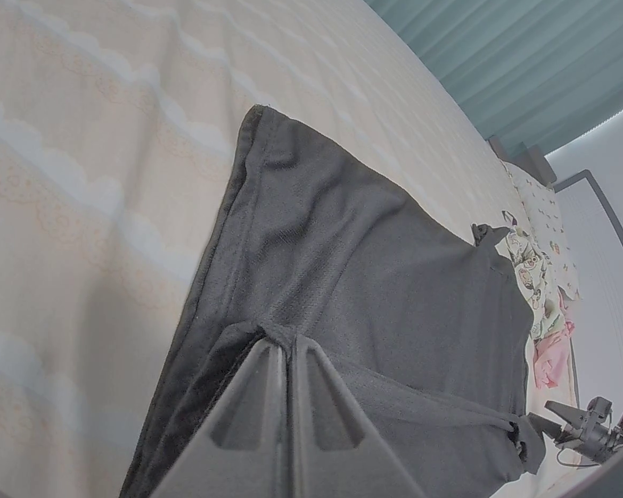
Now determine: the spot at pixel (514, 212) or the spot at pixel (477, 293), which is farther from the camera?
spot at pixel (514, 212)
Depth of the spot at pixel (434, 410) from the viewer? Answer in inches. Leave out the unit.
8.1
how far the spot at pixel (477, 293) from the spot at pixel (484, 98)
Answer in inches. Leave out the unit.
64.5
Which is at less depth: the spot at pixel (178, 21) or the spot at pixel (163, 133)?
spot at pixel (163, 133)
Under 3 in from the camera, the spot at pixel (136, 276)?
no
Estimate the distance that separates the spot at pixel (514, 212) and the spot at pixel (136, 276). Answer in inches. Leave out the unit.
46.3
Not the pixel distance, the real one: how far is the spot at pixel (178, 21) from the spot at pixel (434, 410)? Answer in inches. Leave out the unit.
15.3
The spot at pixel (484, 98) — depth? Answer in inches. Leave out the unit.
54.1
